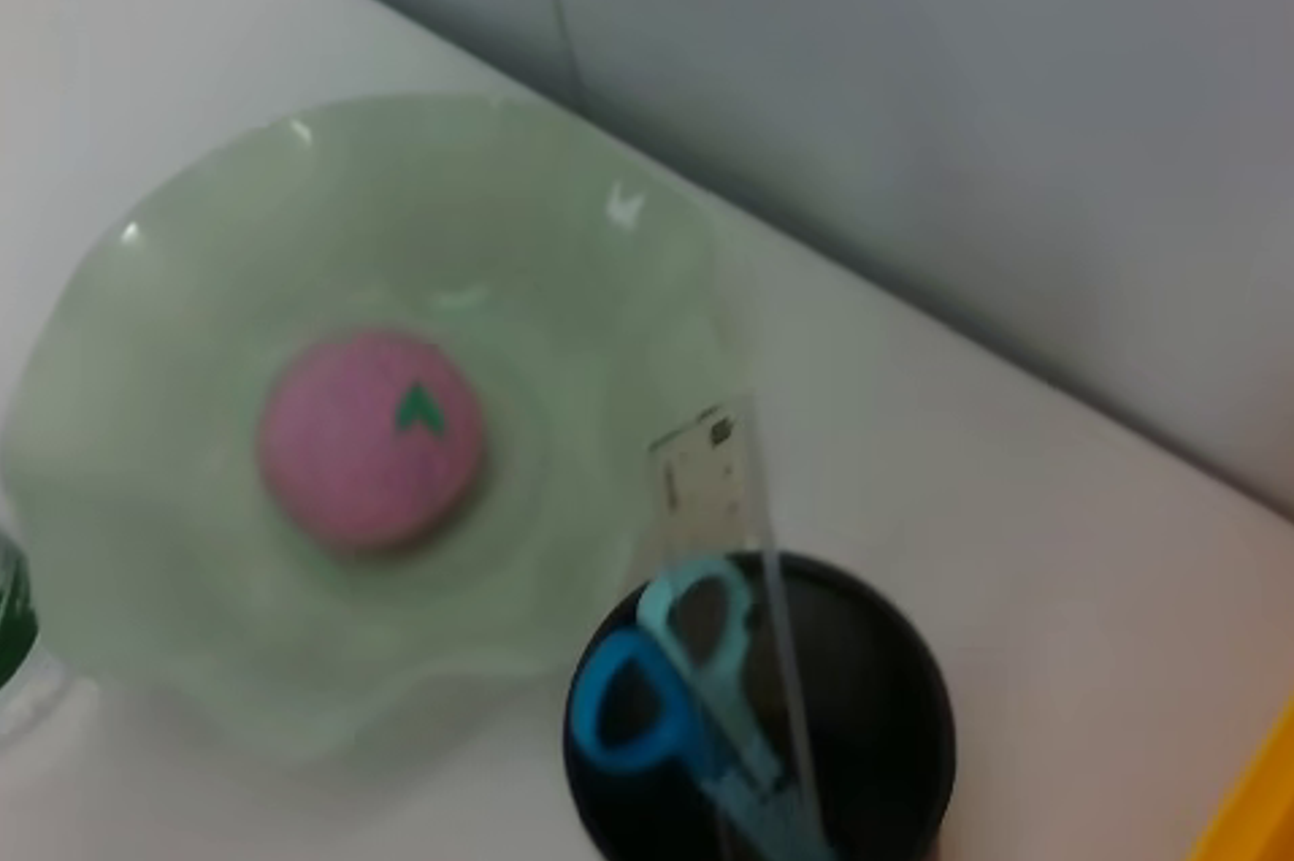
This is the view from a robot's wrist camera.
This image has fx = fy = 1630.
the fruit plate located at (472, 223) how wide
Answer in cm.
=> 20cm
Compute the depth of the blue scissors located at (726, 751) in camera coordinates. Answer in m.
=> 0.37m
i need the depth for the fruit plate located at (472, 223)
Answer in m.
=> 0.54m
